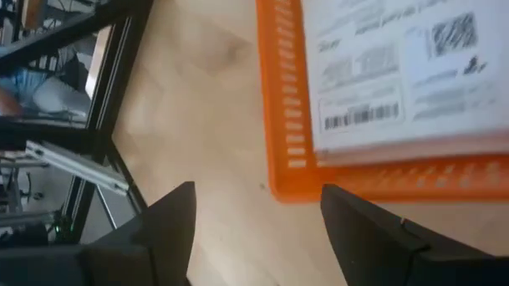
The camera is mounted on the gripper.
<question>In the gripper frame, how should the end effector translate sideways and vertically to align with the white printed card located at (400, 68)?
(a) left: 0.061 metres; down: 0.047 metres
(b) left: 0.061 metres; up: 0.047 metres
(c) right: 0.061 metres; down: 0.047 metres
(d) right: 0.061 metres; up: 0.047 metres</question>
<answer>d</answer>
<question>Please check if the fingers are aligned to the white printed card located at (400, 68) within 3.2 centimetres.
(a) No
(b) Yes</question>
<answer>a</answer>
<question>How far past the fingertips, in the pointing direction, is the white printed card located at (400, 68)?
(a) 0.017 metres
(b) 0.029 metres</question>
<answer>b</answer>
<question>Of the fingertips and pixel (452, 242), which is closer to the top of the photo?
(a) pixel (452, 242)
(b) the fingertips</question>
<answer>b</answer>
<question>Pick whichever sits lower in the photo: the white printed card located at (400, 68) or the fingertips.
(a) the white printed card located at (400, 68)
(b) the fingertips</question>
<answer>b</answer>
